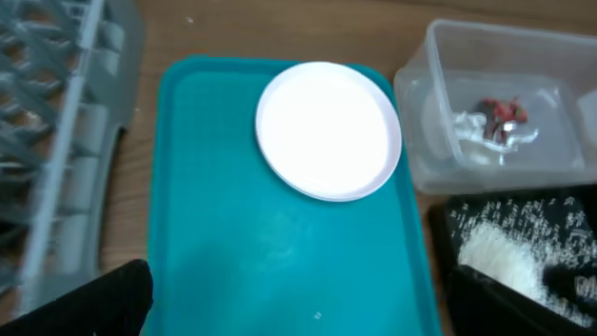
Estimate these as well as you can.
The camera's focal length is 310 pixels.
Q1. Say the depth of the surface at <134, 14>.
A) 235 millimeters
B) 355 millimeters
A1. B) 355 millimeters

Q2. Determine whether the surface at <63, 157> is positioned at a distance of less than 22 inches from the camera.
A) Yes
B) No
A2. A) Yes

